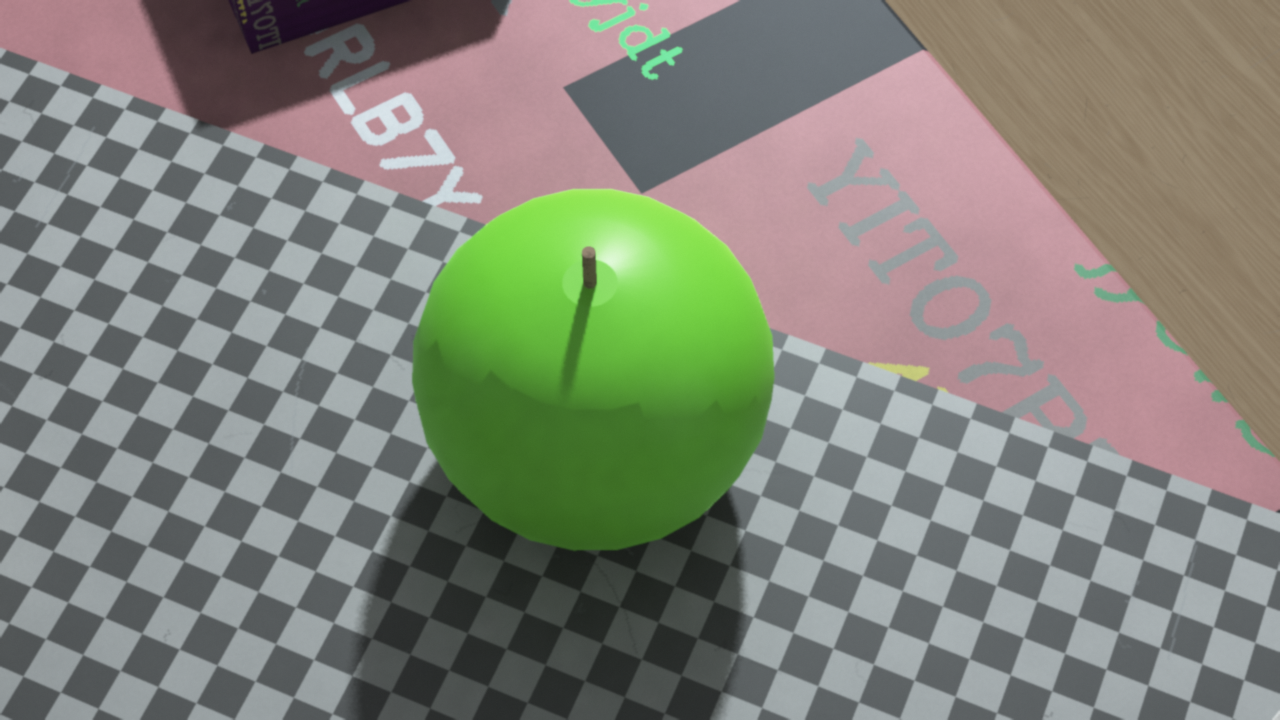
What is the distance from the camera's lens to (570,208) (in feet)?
1.242

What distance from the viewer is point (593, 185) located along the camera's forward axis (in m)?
0.454

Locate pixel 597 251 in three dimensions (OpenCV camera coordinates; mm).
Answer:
(-8, -19, 369)

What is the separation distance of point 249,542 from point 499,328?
8.1cm

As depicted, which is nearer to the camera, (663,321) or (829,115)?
(663,321)

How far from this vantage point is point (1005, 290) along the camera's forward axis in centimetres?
44.1

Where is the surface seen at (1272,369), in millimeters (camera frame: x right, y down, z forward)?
(350, 5, 1142)

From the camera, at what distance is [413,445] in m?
0.421

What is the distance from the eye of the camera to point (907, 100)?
466 mm

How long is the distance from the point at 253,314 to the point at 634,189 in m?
0.087

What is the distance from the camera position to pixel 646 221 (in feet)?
1.236

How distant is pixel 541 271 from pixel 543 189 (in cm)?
8.9

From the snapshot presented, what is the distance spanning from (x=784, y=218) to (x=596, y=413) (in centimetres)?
10.6

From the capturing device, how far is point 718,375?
0.368 meters

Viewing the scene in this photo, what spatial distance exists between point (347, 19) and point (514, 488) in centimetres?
15.2

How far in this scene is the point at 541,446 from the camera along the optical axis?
36.3 cm

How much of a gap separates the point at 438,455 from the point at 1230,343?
2.788ft

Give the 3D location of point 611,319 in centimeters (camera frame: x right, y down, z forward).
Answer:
(-0.5, -0.7, 36.3)

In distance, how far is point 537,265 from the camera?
0.369m
